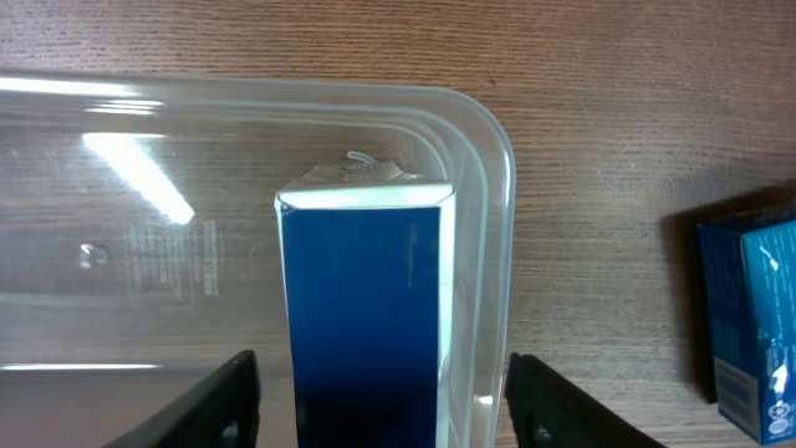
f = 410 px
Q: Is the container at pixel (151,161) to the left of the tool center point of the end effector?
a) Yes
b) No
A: a
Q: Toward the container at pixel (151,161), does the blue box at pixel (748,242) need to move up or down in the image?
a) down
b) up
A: b
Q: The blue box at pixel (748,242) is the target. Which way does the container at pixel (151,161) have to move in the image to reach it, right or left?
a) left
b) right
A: b
